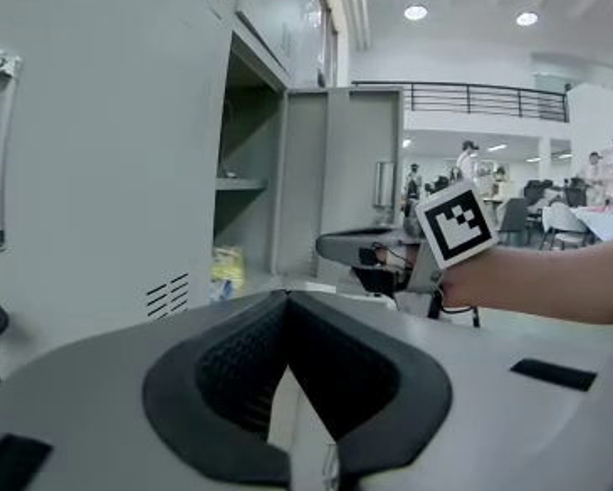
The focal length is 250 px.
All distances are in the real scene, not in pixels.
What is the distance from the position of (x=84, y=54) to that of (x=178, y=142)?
0.412ft

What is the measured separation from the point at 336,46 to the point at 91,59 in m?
6.059

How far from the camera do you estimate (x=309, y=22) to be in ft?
2.412

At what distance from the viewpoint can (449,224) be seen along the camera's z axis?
22.9 centimetres

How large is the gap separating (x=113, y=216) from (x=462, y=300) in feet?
1.160

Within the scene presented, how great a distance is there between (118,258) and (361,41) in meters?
6.612

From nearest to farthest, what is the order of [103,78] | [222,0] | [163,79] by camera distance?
[103,78], [163,79], [222,0]

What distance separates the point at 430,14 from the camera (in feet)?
12.766

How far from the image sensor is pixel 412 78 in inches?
184.83

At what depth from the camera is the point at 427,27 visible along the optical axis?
160.92 inches

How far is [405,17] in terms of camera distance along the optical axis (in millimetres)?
3955

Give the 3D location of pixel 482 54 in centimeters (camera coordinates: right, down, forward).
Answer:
(416.2, -395.1, 404.0)

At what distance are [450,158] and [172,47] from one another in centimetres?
646.4

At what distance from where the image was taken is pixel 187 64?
0.198m

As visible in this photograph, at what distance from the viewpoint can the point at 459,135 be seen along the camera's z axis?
16.467 ft

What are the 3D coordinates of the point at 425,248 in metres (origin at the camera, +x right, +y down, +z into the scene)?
(0.116, 0.006, 0.242)

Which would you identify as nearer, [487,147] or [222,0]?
[222,0]

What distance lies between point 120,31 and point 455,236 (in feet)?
1.113

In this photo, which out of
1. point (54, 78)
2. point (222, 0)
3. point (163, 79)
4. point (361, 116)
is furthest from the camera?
point (361, 116)

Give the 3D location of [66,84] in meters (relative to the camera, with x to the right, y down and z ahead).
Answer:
(-0.150, -0.089, 0.095)

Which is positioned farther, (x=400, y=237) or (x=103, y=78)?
(x=400, y=237)

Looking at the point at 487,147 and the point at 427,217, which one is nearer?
the point at 427,217

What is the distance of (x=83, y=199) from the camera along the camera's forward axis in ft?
0.444
